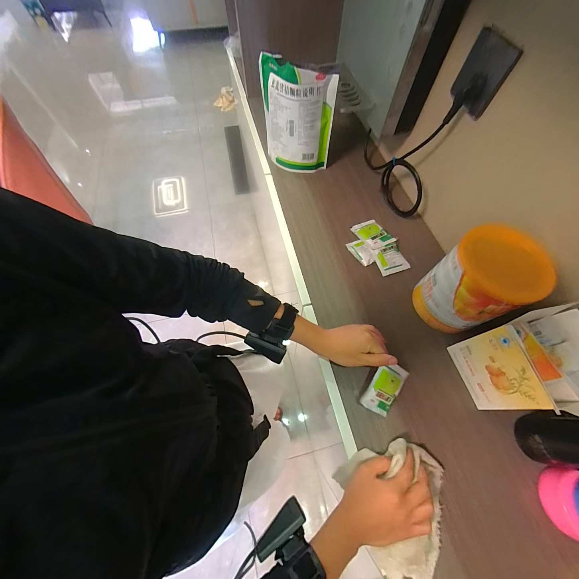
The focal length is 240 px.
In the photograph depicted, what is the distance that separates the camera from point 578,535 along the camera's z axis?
327mm

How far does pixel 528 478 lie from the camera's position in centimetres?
37.7

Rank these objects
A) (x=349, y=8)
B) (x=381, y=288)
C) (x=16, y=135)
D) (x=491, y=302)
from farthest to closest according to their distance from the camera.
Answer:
(x=16, y=135)
(x=349, y=8)
(x=381, y=288)
(x=491, y=302)

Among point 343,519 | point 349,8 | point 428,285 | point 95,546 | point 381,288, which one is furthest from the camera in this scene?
point 349,8

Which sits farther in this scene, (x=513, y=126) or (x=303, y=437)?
(x=303, y=437)

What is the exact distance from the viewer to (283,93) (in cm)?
50.6

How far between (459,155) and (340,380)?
528mm

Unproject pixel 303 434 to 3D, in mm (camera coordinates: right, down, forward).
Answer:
(65, 691, 1155)

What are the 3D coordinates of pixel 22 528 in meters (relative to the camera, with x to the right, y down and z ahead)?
(-0.130, 0.117, 0.118)

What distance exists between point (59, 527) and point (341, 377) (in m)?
0.376

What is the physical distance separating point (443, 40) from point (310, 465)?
4.637ft

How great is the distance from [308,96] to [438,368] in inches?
23.53

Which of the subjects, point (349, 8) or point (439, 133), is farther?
point (349, 8)

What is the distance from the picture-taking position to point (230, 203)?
70.91 inches

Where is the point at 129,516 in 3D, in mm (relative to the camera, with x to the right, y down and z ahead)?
(-102, 144, 155)

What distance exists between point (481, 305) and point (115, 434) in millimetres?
458

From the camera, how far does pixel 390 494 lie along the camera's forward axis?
31.6 centimetres

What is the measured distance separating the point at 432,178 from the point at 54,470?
28.88 inches

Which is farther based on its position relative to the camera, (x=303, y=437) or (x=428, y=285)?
(x=303, y=437)

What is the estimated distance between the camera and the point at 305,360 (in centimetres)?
119.0

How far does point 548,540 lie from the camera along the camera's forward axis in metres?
0.352

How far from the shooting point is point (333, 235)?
1.829ft

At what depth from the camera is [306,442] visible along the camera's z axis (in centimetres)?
114.0
